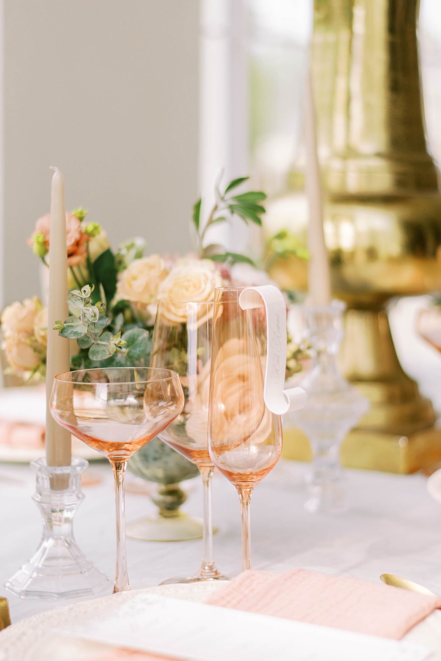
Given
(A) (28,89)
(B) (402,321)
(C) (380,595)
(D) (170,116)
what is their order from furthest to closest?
(B) (402,321)
(D) (170,116)
(A) (28,89)
(C) (380,595)

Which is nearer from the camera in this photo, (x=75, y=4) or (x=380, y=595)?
(x=380, y=595)

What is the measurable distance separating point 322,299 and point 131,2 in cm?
195

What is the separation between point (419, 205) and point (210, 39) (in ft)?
7.81

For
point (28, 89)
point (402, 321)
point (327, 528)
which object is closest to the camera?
point (327, 528)

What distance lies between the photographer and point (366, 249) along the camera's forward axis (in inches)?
48.2

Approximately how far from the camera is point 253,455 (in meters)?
0.67

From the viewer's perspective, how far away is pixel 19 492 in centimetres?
105

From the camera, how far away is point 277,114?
373 centimetres

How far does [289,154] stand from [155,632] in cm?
334

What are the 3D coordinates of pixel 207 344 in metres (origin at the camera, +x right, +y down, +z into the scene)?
(-0.01, 0.01, 0.72)

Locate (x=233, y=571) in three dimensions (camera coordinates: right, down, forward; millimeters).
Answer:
(10, 195, 783)

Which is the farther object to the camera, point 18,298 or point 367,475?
point 18,298

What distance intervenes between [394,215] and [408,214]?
19 millimetres

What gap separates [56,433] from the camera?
748 mm

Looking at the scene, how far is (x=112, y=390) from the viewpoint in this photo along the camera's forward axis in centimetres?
66

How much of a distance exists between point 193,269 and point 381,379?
18.8 inches

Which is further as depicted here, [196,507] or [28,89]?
[28,89]

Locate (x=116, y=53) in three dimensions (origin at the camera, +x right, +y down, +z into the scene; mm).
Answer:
(-291, -773, 2697)

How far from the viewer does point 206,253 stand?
0.98m

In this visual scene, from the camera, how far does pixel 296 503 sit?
1.02m

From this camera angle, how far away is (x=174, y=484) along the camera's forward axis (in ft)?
3.04

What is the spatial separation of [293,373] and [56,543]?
0.32 m
